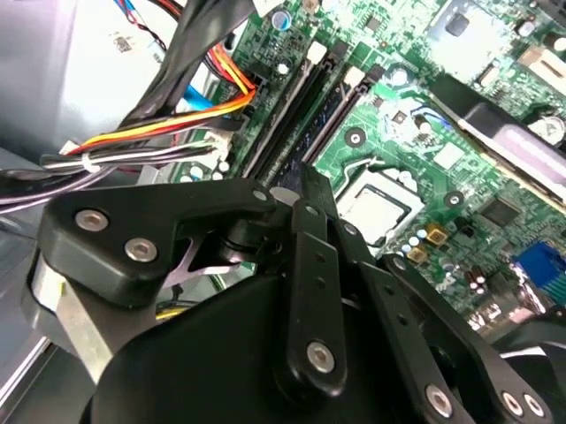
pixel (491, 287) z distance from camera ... 24.4 centimeters
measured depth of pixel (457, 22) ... 16.3 centimeters
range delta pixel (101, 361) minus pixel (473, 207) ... -15.2 centimeters
